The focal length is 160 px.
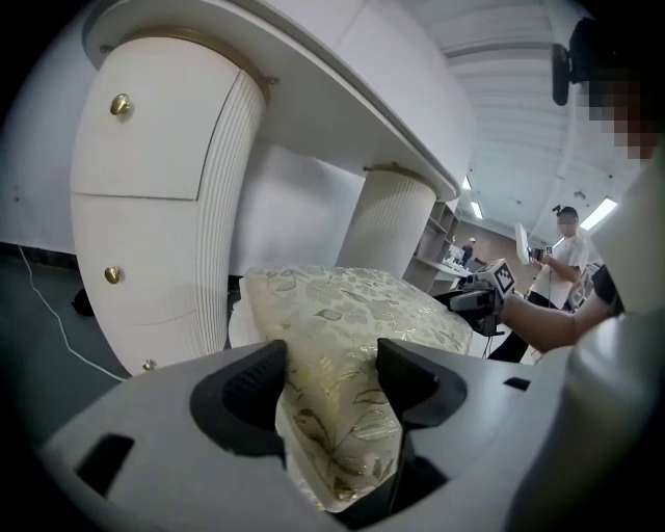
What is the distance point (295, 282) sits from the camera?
14.0cm

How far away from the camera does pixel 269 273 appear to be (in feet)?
0.47

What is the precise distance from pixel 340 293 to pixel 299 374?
0.07m

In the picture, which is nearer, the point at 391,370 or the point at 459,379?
the point at 459,379

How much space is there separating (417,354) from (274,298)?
0.11 metres

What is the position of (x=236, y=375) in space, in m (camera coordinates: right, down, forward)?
(-0.037, 0.043, 0.047)

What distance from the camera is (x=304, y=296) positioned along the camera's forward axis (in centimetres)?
12.8

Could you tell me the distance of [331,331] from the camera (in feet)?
0.39

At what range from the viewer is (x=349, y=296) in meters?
0.14

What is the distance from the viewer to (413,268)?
1145 millimetres

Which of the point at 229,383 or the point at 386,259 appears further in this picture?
the point at 386,259

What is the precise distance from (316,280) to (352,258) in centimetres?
40.1

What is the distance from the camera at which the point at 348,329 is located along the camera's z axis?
0.12 meters

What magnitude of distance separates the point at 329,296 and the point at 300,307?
27mm

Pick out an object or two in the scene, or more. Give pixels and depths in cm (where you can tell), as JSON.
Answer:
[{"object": "table", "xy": [157, 207]}, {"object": "stool", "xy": [343, 306], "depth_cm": 13.1}]

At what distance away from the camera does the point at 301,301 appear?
12.4cm

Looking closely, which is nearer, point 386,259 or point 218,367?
point 218,367

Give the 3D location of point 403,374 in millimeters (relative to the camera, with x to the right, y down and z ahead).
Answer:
(33, 52, 62)
